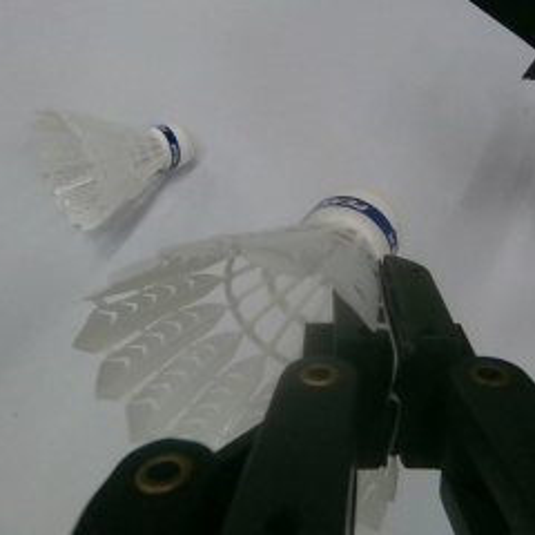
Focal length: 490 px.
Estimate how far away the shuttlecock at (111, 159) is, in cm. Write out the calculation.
Real size ≈ 5.4 cm
Edges: (103, 222), (116, 124)
Apparent size = sqrt((116 - 103)^2 + (222 - 124)^2) = 99 px
Depth = focal length * real size / apparent size = 490 * 5.4 / 99 = 26.7 cm
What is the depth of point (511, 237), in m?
0.371
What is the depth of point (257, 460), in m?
0.055
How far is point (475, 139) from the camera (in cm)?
39.7
